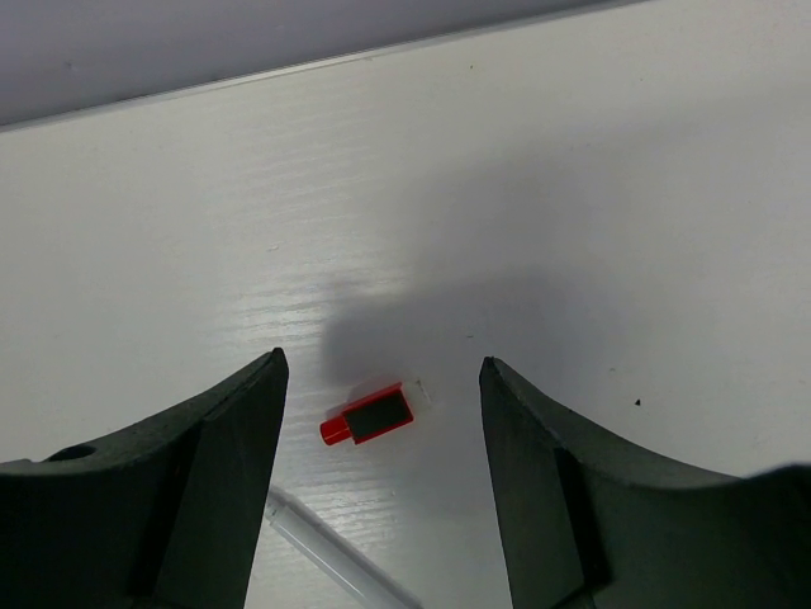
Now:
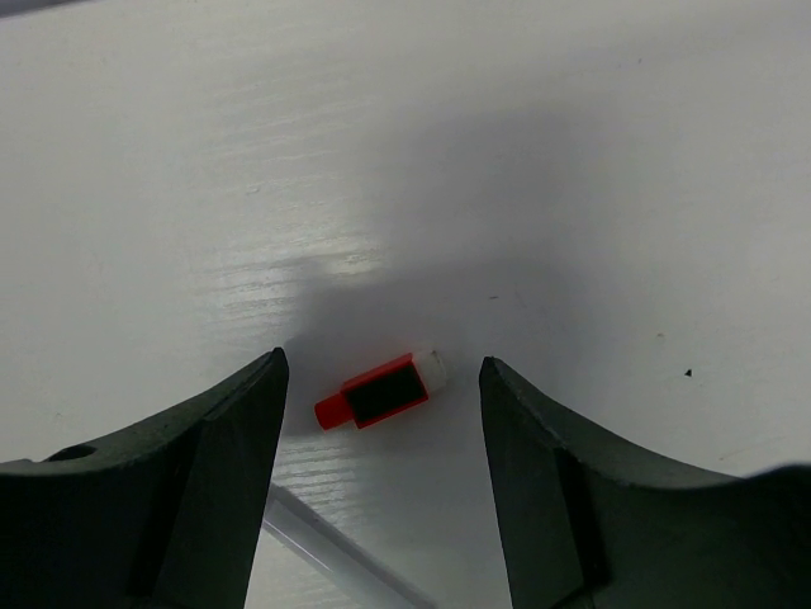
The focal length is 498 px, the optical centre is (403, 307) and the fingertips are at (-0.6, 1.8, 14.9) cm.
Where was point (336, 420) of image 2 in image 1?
[337, 437]
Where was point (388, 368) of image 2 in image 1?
[381, 394]
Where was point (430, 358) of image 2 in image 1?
[415, 387]
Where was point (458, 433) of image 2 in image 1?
[442, 448]
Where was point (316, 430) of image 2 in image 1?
[320, 446]
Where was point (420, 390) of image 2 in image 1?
[406, 413]
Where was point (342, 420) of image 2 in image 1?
[343, 437]
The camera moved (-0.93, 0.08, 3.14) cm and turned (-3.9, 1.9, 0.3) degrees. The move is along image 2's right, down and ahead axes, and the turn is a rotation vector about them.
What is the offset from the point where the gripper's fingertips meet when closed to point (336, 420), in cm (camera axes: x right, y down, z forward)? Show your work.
Same point in image 1: (337, 437)
Lens distortion: small
With the camera's turn undone = (337, 437) rotated by (3.9, -1.9, -0.3) degrees = (322, 402)
Parallax in y = 402 - 420 = -18 px
Pixels from centre = 402 - 307 = 95 px
Depth = (focal length · move down - pixels from centre · move ahead) / parallax = (498 · 0.08 - 95 · 3.14) / (-18) = (39.84 - 298.3) / (-18) = -258.46 / (-18) = 14.4 cm
Right of the camera = (x - centre x) · depth / focal length = (336 - 403) · 14.4 / 498 = -1.9 cm
Down from the camera = (y - centre y) · depth / focal length = (420 - 307) · 14.4 / 498 = 3.3 cm
From the fingertips = (right, down, depth) - fingertips = (-1.9, 3.3, 14.4) - (-0.6, 1.8, 14.9) = (-1.3, 1.5, -0.5) cm
Is that point where the fingertips would close? yes
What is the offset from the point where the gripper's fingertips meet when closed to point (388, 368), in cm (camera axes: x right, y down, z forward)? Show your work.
Same point in image 1: (381, 394)
Lens distortion: small
With the camera's turn undone = (381, 394) rotated by (3.9, -1.9, -0.3) degrees = (365, 360)
Parallax in x = 365 - 388 = -23 px
Pixels from centre = 365 - 403 = -38 px
Depth = (focal length · move right - pixels from centre · move ahead) / parallax = (498 · (-0.93) - (-38) · 3.14) / (-23) = (-463.14 - (-119.32)) / (-23) = -343.82 / (-23) = 14.9 cm
Right of the camera = (x - centre x) · depth / focal length = (388 - 403) · 14.9 / 498 = -0.4 cm
Down from the camera = (y - centre y) · depth / focal length = (368 - 307) · 14.9 / 498 = 1.8 cm
From the fingertips = (right, down, depth) - fingertips = (-0.4, 1.8, 14.9) - (-0.6, 1.8, 14.9) = (0.2, 0.0, 0.0) cm
Is that point where the fingertips would close? yes
